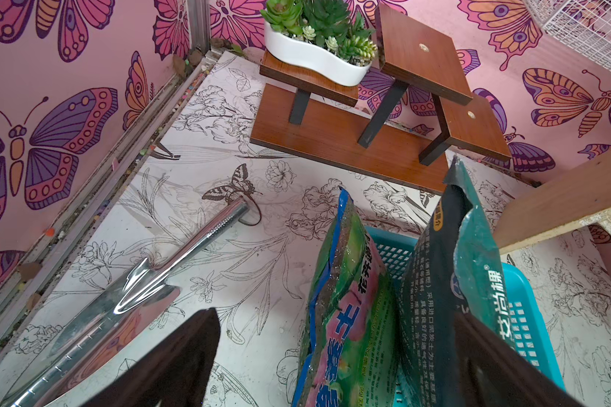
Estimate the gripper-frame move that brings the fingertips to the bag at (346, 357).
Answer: Right 0.9 cm, down 13.8 cm, forward 6.9 cm
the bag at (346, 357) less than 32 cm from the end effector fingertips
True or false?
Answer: True
